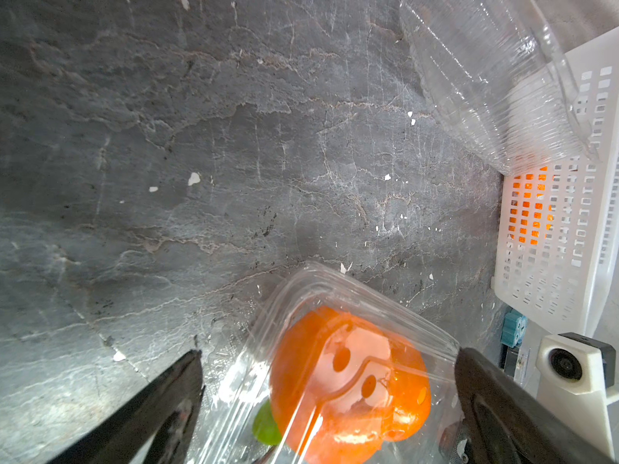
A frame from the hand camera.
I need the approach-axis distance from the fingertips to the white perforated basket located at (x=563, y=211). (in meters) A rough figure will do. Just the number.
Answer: 0.19
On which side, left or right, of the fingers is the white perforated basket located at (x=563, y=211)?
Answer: right
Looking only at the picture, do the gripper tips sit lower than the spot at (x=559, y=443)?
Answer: no
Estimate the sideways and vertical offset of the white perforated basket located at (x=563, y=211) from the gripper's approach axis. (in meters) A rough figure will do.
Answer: right by 0.25; down by 0.03
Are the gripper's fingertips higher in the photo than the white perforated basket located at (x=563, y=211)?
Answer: no
